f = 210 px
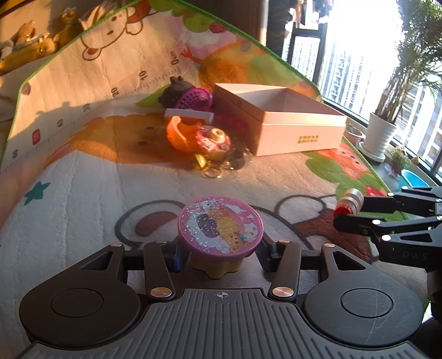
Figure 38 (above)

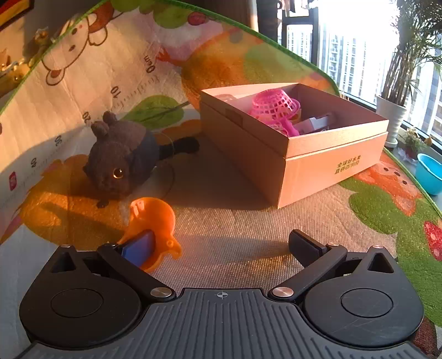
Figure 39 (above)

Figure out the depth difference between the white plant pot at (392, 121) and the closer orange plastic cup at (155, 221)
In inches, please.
41.7 inches

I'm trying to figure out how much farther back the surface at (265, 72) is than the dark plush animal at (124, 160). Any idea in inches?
9.0 inches

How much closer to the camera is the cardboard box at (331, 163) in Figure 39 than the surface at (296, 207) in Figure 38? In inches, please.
1.7 inches

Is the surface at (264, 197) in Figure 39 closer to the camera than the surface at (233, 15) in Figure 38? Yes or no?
yes

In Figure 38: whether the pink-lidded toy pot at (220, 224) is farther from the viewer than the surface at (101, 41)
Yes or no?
no

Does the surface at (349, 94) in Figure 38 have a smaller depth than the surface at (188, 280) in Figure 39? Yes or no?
no

